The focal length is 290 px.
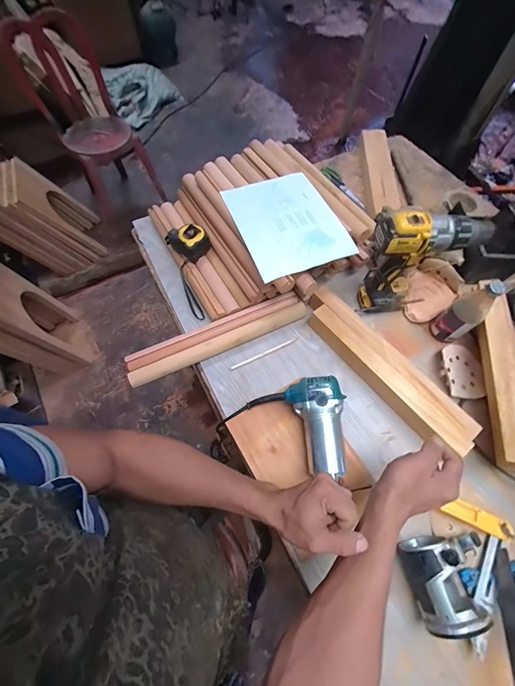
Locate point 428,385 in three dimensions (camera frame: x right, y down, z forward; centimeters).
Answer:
(32.8, 8.1, 55.9)

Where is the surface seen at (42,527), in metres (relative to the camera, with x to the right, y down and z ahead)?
(-0.158, 0.135, 0.215)

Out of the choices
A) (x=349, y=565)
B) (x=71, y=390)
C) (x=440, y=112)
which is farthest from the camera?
(x=440, y=112)

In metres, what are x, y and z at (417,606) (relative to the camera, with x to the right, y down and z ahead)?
(0.240, 0.395, 0.439)

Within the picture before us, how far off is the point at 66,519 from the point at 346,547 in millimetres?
277

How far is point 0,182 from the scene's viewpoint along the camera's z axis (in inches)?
58.69

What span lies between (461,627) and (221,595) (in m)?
0.315

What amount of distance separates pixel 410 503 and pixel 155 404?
4.320 ft

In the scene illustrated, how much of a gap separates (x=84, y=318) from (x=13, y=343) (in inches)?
18.46

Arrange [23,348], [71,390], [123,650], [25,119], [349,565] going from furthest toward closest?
[25,119] → [71,390] → [23,348] → [349,565] → [123,650]

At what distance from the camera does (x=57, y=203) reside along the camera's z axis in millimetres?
1818

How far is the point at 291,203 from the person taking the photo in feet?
2.177

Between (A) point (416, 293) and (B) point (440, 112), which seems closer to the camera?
(A) point (416, 293)

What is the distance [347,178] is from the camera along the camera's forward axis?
35.54 inches

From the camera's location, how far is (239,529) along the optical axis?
0.529 meters

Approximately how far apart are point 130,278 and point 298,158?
4.534 ft

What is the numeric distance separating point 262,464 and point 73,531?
33.6 cm

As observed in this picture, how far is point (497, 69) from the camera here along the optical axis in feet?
4.702

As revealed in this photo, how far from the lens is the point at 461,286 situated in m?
0.701

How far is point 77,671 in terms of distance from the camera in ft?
0.572

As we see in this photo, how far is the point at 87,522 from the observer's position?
0.832 feet

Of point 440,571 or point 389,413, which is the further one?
point 389,413

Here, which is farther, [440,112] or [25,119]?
[25,119]
